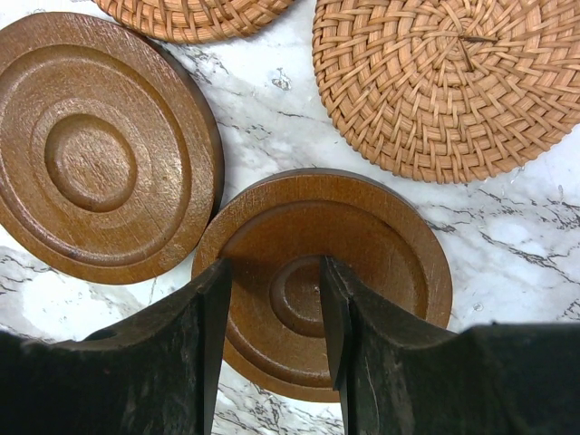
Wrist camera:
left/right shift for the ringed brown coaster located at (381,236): 42 millimeters to the right.
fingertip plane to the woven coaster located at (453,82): 32 millimeters.
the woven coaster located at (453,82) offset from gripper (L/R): 63 millimeters to the right.
